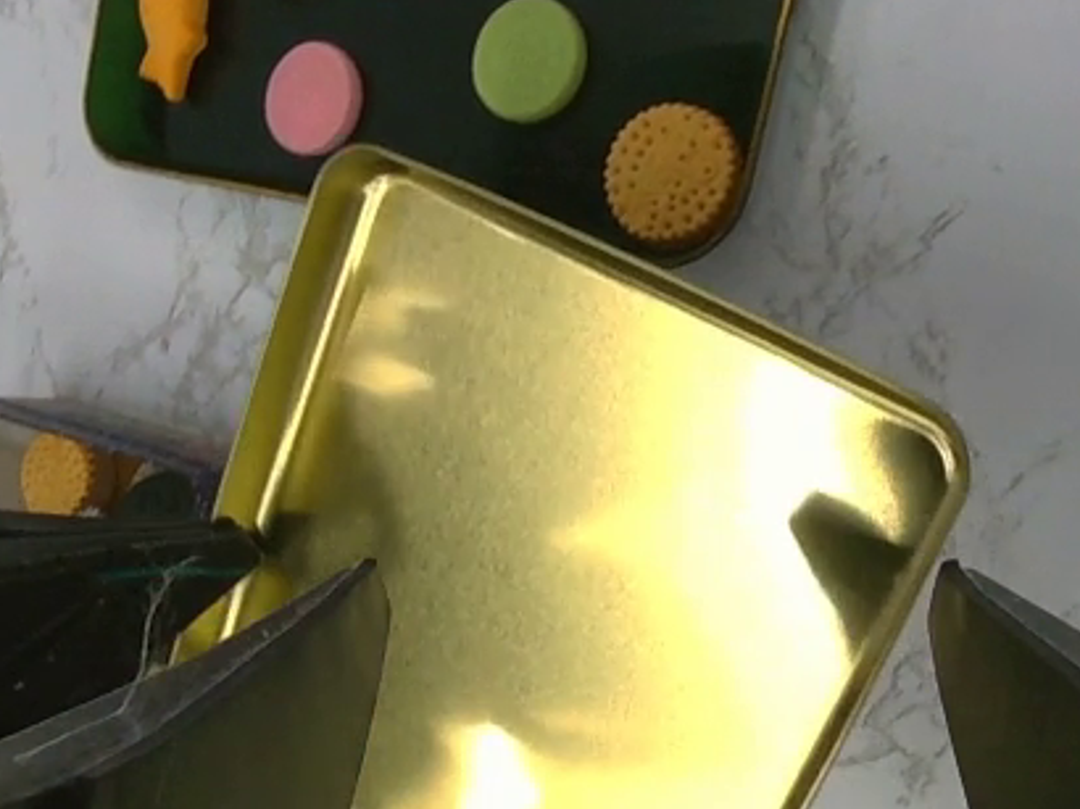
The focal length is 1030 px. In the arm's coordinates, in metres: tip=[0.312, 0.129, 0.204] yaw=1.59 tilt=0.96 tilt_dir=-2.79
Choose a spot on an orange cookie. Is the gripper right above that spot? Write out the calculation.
Orange cookie: at (675, 159)
Where the gripper would land: (796, 559)
Offset right in the image ~ -0.074 m
Offset up in the image ~ 0.122 m
Image right, in the arm's axes = (cos(yaw), sin(yaw)) = (cos(1.59), sin(1.59)) = (-0.019, 1.000)
Image up, in the arm's axes = (-sin(yaw), cos(yaw)) = (-1.000, -0.019)
Move = offset right * image right + offset up * image up = -0.074 * (-0.019, 1.000) + 0.122 * (-1.000, -0.019) = (-0.121, -0.076) m
Goal = tip + move = (0.312, 0.129) + (-0.121, -0.076) = (0.191, 0.053) m
Length of the move = sqrt((-0.121)**2 + (-0.076)**2) = 0.143 m
Lined up (within 0.02 m)? 0.143 >= 0.02, so no
